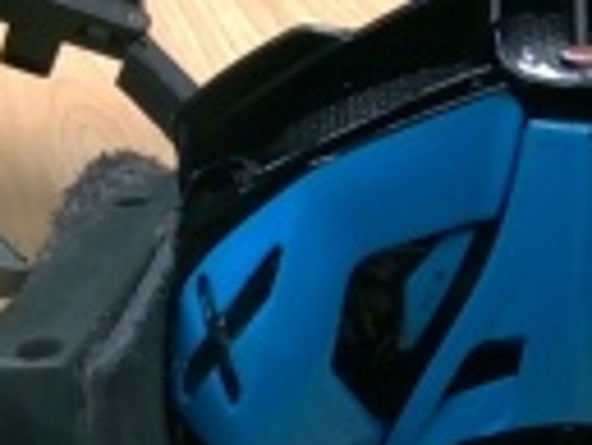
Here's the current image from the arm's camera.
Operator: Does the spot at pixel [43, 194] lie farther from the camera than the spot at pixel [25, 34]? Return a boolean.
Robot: True
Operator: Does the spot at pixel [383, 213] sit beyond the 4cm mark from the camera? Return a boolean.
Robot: True
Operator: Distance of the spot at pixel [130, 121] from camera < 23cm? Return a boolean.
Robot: False
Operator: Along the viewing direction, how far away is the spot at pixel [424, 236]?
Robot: 7.1cm or so.
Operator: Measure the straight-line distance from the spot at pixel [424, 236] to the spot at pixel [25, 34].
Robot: Roughly 30.4cm in a straight line.
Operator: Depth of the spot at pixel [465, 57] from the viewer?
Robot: 7.1cm from the camera.
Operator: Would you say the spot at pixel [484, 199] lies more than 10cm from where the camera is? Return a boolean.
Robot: False
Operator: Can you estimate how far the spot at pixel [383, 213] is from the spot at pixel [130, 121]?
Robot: 40.8cm or so.
